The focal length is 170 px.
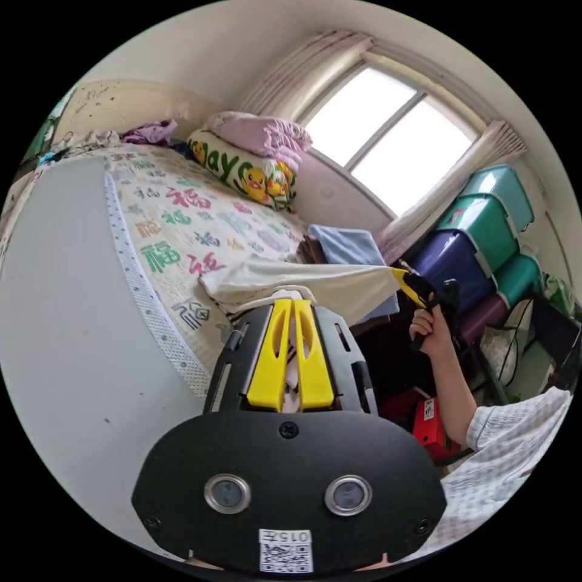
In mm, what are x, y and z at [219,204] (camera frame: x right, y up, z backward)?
(-347, 436, -692)

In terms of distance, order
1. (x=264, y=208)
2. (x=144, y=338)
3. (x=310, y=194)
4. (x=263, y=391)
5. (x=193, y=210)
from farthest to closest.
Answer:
(x=310, y=194) > (x=264, y=208) > (x=193, y=210) > (x=144, y=338) > (x=263, y=391)

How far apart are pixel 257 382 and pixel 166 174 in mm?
1073

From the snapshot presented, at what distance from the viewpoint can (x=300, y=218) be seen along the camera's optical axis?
1.376 m

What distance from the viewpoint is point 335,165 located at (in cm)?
115.8

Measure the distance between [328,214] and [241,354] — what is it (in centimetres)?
142.5

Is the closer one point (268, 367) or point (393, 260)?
point (268, 367)

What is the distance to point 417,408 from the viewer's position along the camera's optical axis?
563mm

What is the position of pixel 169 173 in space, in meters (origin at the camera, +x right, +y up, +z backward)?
(-0.654, 0.650, -0.614)

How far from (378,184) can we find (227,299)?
5.164ft

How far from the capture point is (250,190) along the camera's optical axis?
35.76 inches

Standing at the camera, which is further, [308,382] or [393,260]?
[393,260]

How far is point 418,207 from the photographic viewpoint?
0.880 m

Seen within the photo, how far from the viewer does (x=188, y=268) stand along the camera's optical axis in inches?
14.77

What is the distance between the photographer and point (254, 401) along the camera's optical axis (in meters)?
0.059

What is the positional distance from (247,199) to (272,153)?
12.92 inches

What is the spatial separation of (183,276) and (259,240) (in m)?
0.389

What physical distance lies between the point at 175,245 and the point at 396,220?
4.236ft

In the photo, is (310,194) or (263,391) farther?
(310,194)

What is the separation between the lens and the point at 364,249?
0.605m

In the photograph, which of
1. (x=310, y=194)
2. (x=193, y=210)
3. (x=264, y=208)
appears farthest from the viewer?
(x=310, y=194)

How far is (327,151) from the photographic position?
4.140ft

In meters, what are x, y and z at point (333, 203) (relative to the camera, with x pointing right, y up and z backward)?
(0.329, 0.753, -1.240)
